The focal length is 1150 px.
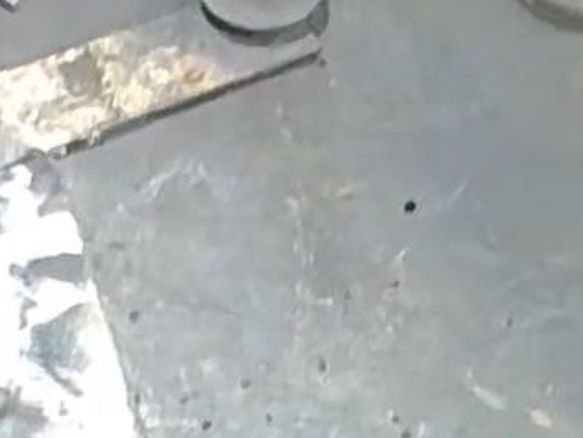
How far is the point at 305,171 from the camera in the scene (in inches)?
24.18

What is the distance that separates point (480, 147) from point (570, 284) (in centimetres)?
9.4

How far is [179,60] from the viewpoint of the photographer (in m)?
0.64

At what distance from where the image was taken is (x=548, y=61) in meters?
0.65

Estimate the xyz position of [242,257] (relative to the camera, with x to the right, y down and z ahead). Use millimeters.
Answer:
(-25, 20, 583)

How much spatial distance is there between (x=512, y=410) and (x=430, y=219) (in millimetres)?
112

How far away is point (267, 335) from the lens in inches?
22.09

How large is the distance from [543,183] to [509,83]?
0.07 m

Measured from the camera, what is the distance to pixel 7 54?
0.64m

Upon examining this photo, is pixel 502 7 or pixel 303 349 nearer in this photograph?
pixel 303 349

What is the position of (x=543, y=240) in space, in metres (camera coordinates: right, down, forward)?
(0.130, 0.011, 0.590)

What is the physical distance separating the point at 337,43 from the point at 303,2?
0.097 feet

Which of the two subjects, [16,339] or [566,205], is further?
[566,205]

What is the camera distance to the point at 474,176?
61.4 centimetres

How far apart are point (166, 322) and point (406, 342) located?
0.390 ft

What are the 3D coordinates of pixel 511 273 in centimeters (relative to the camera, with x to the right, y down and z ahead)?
(11.2, 2.7, 58.1)

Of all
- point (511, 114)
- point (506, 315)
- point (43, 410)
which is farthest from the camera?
point (511, 114)

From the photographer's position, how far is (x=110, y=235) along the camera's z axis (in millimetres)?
595

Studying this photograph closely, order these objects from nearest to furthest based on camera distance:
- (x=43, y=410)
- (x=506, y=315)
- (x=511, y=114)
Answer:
1. (x=43, y=410)
2. (x=506, y=315)
3. (x=511, y=114)

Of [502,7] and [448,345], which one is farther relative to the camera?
[502,7]

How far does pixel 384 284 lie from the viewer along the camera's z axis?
22.71 inches

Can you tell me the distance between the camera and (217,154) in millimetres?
616

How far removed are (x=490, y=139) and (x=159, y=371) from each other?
221 millimetres
